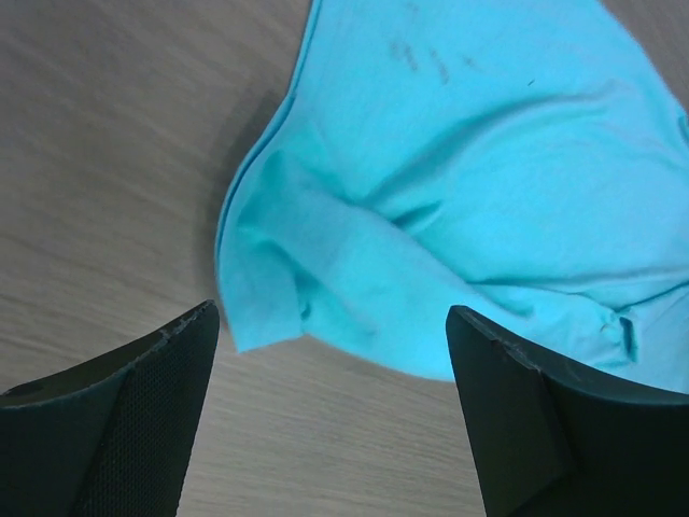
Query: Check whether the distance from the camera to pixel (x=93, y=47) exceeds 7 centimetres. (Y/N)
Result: Y
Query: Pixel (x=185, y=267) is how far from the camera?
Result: approx. 21 centimetres
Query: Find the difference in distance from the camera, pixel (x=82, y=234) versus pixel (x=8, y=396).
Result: approx. 12 centimetres
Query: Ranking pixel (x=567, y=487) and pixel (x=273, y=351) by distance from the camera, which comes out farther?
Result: pixel (x=273, y=351)
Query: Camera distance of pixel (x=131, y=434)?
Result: approx. 9 centimetres
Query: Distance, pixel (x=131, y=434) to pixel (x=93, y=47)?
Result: approx. 17 centimetres
